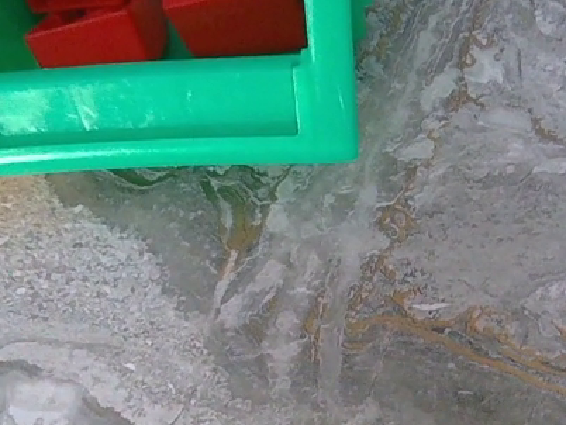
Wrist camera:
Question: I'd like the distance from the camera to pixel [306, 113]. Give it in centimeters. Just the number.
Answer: 14.2

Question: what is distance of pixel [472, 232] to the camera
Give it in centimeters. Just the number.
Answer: 16.1

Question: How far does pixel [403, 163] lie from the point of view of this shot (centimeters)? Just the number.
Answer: 17.3

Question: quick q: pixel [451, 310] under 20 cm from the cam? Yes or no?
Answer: Yes.

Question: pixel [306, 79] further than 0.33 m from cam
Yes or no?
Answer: No.

